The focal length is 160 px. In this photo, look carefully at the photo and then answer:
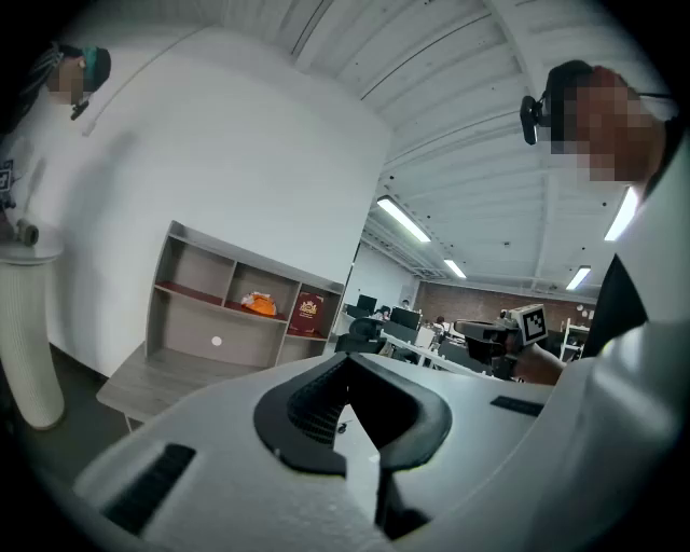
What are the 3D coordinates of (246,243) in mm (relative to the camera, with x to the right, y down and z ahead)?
(-485, -150, 733)

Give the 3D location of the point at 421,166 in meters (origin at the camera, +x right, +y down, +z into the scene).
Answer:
(0.916, -1.274, 1.632)

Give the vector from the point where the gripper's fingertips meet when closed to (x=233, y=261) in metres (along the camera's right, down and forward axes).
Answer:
(-0.553, -0.112, 0.603)

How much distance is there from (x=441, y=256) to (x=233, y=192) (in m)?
4.048

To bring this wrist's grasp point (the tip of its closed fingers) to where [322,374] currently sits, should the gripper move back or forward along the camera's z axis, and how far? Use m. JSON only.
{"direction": "back", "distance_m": 0.029}

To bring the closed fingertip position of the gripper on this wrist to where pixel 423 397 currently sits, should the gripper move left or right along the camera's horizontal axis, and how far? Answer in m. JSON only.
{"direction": "right", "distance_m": 0.025}

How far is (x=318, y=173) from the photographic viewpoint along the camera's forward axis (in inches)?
35.70

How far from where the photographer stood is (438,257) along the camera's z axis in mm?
3842

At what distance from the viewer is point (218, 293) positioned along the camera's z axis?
0.681 metres

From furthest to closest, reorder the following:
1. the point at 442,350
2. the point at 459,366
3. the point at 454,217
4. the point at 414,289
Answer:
1. the point at 414,289
2. the point at 454,217
3. the point at 442,350
4. the point at 459,366

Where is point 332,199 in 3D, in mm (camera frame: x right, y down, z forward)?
(-72, -465, 977)

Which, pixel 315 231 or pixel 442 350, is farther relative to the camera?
pixel 442 350

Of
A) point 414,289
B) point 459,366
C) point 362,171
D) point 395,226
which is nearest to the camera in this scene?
point 362,171

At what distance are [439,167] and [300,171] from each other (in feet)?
5.427

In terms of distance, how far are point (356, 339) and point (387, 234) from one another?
2.897 m

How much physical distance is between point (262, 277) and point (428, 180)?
2.188 metres

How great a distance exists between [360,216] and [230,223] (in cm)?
81.2

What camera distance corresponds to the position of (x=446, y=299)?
458.9 centimetres

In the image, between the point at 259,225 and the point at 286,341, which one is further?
the point at 286,341

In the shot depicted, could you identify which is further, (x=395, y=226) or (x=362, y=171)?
(x=395, y=226)

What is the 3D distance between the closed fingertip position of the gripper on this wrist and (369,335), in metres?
1.216

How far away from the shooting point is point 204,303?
0.550 m

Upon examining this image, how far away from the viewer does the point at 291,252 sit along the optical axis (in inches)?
34.22

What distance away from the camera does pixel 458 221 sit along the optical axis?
2329 mm

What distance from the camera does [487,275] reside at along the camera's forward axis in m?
3.693

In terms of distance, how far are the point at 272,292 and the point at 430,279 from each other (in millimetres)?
5246

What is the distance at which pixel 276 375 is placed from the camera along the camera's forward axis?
78 millimetres
